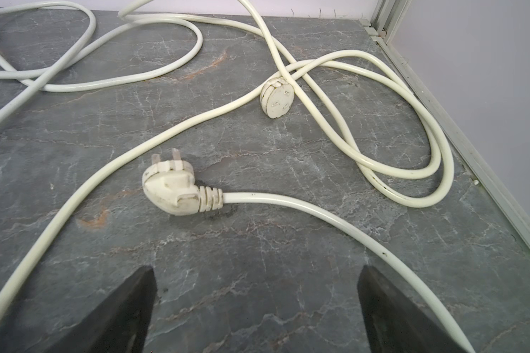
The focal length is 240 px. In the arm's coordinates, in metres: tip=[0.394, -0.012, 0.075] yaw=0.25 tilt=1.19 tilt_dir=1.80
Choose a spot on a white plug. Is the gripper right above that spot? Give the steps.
White plug: pixel (172, 191)
Going straight down, the gripper lands at: (248, 310)
Gap right in the picture ≈ -0.051 m
Gap up in the picture ≈ 0.058 m
Picture right, in the arm's axes = (cos(yaw), sin(yaw)) = (cos(0.25), sin(0.25)) = (0.969, 0.247)
Picture up, in the arm's axes = (-sin(yaw), cos(yaw)) = (-0.247, 0.969)
Move = gap right × picture right + gap up × picture up = -0.051 × (0.969, 0.247) + 0.058 × (-0.247, 0.969) = (-0.064, 0.044) m
New position = tip + move = (0.394, -0.012) + (-0.064, 0.044) = (0.330, 0.032) m
Length of the move = √((-0.064)² + 0.044²) = 0.078 m
Lined up (within 0.02 m)? 0.078 ≥ 0.02, so no
